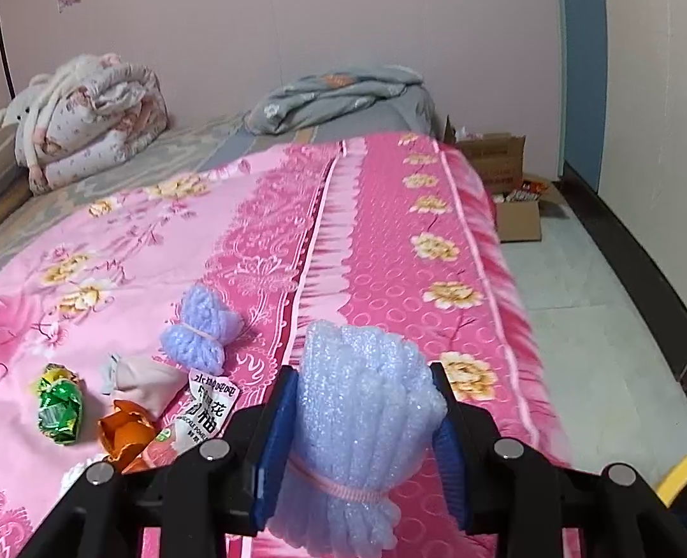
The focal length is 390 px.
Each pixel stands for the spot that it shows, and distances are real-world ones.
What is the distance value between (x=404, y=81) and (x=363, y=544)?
1.45 metres

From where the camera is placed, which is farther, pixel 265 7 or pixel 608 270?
pixel 265 7

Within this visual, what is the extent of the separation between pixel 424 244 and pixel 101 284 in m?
0.42

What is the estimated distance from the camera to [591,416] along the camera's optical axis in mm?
759

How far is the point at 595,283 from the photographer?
3.669 feet

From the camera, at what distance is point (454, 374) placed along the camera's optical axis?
0.27m

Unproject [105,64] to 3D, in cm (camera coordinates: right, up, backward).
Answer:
(-103.3, 90.7, -125.8)

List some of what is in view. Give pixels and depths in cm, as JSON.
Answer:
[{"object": "snack packet", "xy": [208, 413], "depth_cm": 25.3}, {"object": "open cardboard box", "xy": [505, 186], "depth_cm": 137.1}, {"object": "tiled floor strip", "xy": [584, 295], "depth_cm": 108.8}, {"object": "grey blanket", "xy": [342, 100], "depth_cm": 112.5}]

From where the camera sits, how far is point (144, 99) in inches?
55.75

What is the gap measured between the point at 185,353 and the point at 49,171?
1.55 meters

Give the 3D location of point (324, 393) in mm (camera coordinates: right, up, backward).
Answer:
(-5, -32, -106)

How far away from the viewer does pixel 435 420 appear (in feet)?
0.33

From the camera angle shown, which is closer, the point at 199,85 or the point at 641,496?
the point at 641,496

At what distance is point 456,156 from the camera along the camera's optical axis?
2.156 ft

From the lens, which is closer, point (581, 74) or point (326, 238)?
point (326, 238)

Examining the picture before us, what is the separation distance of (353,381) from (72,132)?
156.5 centimetres

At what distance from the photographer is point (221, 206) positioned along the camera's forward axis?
1.914 feet

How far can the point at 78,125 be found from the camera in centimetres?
112.1
